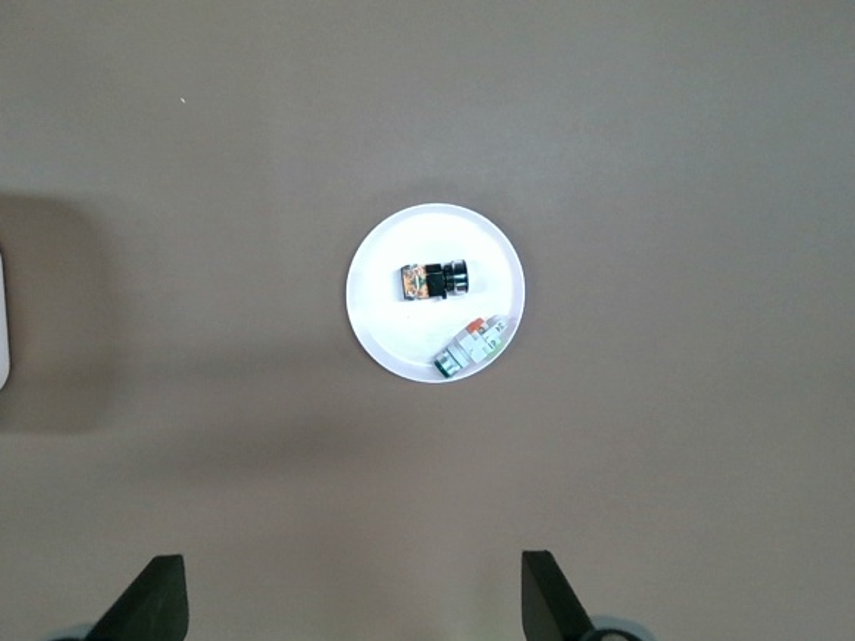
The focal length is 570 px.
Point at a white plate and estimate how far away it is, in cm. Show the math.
Location: (403, 332)
Opposite edges: (435, 204), (435, 382)
Size in pixels = 382 - 204 = 178 px
Real size ≈ 18.5 cm
Depth = focal length * real size / size in pixels = 570 * 18.5 / 178 = 59.2 cm
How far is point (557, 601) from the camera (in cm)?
12.1
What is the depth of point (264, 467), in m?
0.64
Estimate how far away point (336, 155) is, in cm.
57.9
